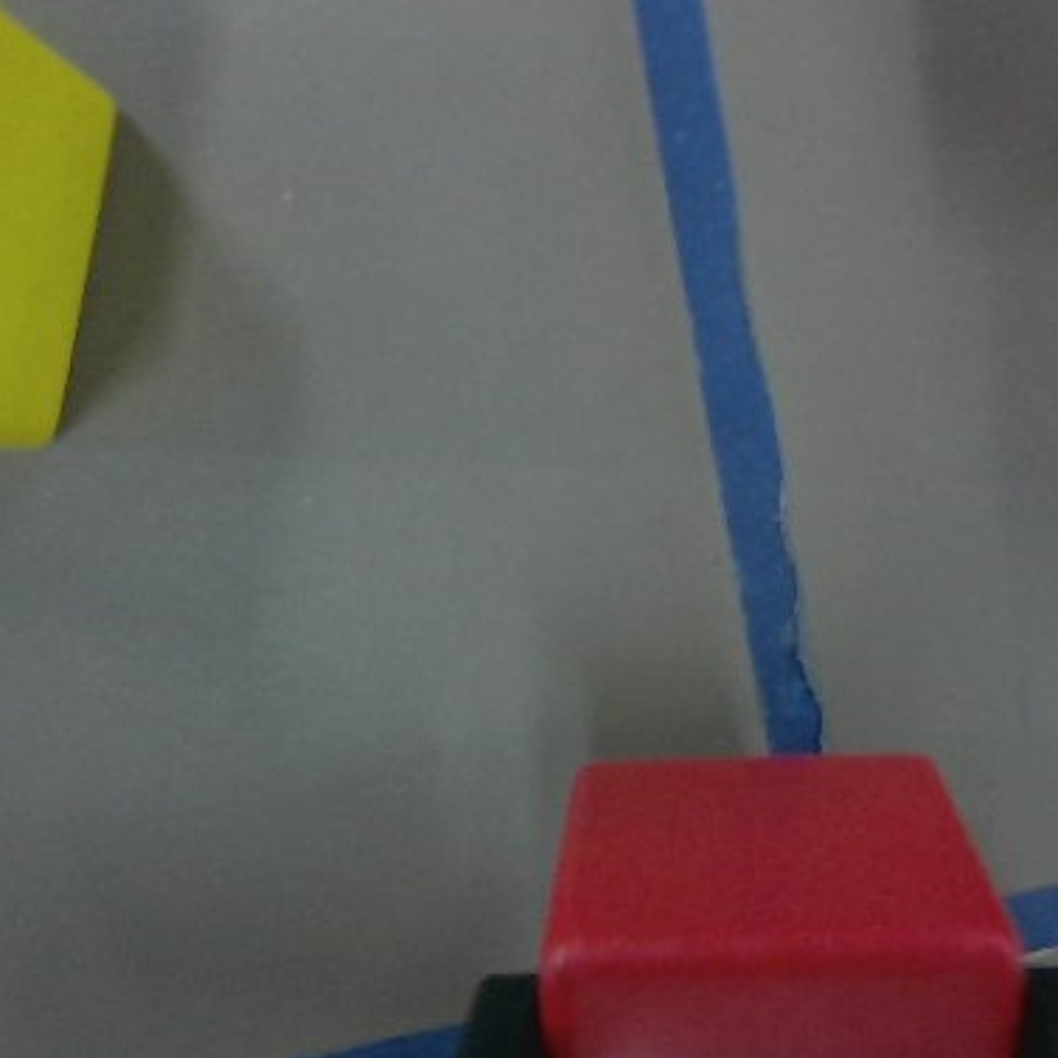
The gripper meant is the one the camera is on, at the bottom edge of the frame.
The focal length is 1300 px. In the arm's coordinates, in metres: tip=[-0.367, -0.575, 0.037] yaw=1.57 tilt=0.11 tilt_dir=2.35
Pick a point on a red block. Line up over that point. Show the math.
Red block: pixel (781, 992)
Where the gripper would land: (773, 1041)
Gap right in the image ~ -0.003 m
Gap up in the image ~ 0.016 m
Image right, in the arm's axes = (cos(yaw), sin(yaw)) = (cos(1.57), sin(1.57)) = (0.001, 1.000)
Image up, in the arm's axes = (-sin(yaw), cos(yaw)) = (-1.000, 0.001)
Move = gap right * image right + gap up * image up = -0.003 * (0.001, 1.000) + 0.016 * (-1.000, 0.001) = (-0.016, -0.003) m
Goal = tip + move = (-0.367, -0.575) + (-0.016, -0.003) = (-0.383, -0.578) m
Distance to move = sqrt((-0.016)**2 + (-0.003)**2) = 0.016 m
Lined up before the move (within 0.02 m)? 0.016 < 0.02, so yes
